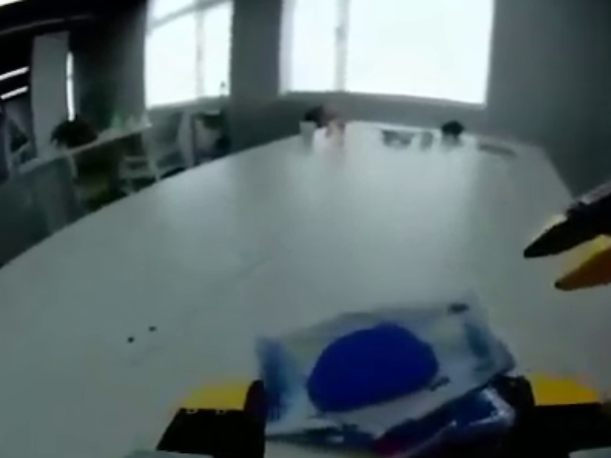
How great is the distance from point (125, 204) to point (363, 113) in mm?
2049

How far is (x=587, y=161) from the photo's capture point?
1.573 metres

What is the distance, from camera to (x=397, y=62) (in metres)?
2.149

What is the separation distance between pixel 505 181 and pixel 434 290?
0.640 m

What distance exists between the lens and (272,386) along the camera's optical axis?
0.268 meters

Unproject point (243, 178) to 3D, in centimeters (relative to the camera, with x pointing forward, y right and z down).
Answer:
(92.3, -18.2, -14.4)

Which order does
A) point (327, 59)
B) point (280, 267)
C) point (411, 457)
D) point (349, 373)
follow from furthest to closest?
point (327, 59) → point (280, 267) → point (349, 373) → point (411, 457)

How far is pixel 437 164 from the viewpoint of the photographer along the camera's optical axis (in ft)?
3.274

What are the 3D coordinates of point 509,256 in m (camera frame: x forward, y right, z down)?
(0.464, 0.334, 0.045)

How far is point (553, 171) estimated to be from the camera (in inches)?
38.25

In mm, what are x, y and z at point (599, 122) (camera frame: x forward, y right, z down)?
(1422, 1869, -754)

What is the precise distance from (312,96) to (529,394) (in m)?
2.772

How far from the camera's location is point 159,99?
3.678m

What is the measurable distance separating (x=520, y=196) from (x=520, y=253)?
1.130 ft

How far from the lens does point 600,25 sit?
3.766ft

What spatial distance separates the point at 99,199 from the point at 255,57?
2403 mm

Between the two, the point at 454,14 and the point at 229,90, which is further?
the point at 229,90

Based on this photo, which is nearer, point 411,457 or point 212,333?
point 411,457

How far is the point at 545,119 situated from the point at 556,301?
1.990 metres

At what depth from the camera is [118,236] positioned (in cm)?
62.8

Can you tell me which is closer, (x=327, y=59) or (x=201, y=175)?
(x=201, y=175)

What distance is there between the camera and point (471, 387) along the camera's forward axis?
19.7 centimetres

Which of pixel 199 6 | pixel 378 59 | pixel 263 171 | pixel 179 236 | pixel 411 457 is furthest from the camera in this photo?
pixel 199 6
